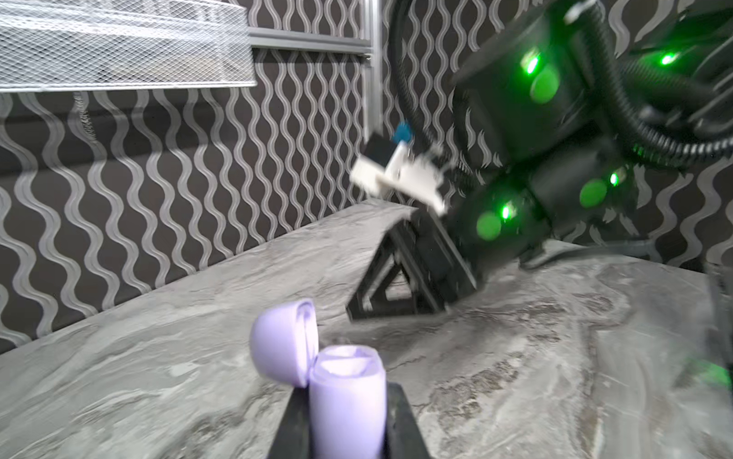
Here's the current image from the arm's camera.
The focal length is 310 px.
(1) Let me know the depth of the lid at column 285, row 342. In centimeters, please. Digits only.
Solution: 8.1
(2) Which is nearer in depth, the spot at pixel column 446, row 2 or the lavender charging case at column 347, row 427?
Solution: lavender charging case at column 347, row 427
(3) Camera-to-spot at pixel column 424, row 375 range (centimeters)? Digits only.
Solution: 35.7
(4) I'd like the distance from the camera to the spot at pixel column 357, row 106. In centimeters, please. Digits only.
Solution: 88.6
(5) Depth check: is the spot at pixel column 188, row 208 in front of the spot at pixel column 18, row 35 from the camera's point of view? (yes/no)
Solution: No.
